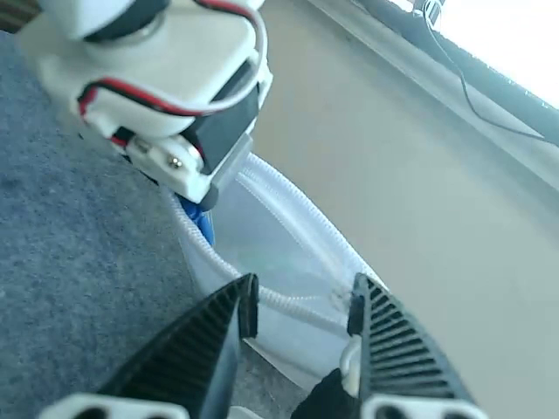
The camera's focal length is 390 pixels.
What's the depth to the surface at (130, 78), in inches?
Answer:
4.1 in
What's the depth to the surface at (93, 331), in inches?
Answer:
10.4 in
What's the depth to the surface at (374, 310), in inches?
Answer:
4.2 in
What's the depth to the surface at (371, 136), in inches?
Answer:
20.0 in
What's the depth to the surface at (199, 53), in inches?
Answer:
4.3 in
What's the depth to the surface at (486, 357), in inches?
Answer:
16.8 in
